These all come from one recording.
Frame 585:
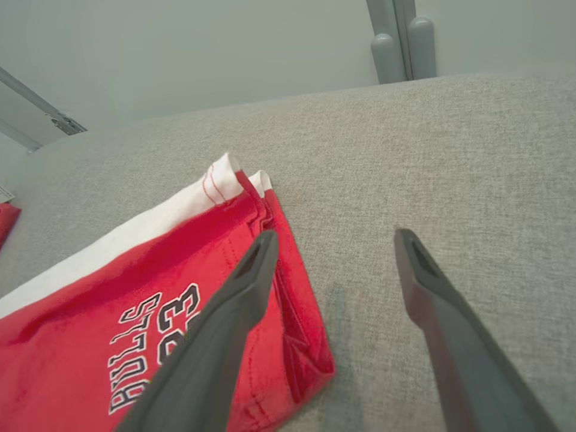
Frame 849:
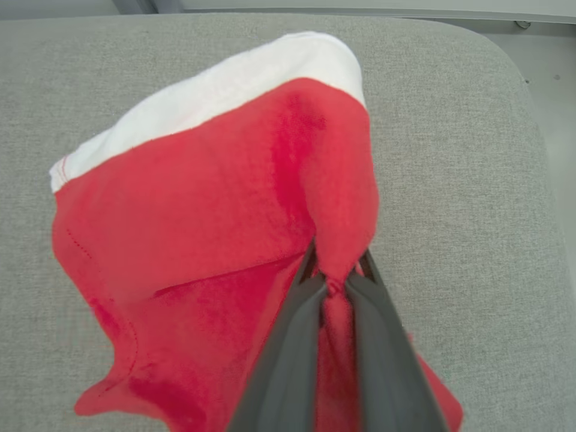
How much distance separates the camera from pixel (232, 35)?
Measured from the camera, pixel (232, 35) is 0.187 m away.
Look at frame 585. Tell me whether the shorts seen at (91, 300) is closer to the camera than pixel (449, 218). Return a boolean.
False
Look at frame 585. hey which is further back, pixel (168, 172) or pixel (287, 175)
Of the pair pixel (168, 172) and pixel (287, 175), the one farther out is pixel (168, 172).
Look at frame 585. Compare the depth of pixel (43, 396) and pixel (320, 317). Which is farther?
Of pixel (43, 396) and pixel (320, 317), the camera is farther from pixel (43, 396).
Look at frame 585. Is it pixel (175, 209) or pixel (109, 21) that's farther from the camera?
When pixel (175, 209) and pixel (109, 21) are compared by camera distance, the farther is pixel (109, 21).
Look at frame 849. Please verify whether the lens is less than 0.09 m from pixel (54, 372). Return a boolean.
False
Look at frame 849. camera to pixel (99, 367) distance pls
Seen from the camera, pixel (99, 367) lies at a depth of 0.156 m.
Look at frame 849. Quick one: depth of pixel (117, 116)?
The estimated depth of pixel (117, 116) from the camera is 0.175 m.
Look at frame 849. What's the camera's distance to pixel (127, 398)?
The distance between the lens and pixel (127, 398) is 0.149 m.
